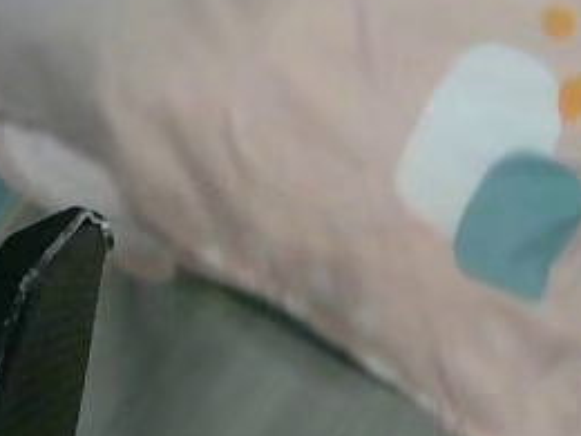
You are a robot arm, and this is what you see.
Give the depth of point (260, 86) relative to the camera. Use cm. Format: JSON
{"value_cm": 34.0}

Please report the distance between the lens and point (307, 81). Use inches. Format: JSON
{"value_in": 13.1}

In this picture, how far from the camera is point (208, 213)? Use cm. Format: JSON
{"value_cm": 36.8}

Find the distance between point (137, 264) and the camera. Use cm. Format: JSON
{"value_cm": 45.6}

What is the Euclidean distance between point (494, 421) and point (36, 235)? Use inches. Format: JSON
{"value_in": 10.6}

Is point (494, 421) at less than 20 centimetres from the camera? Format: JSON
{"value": false}

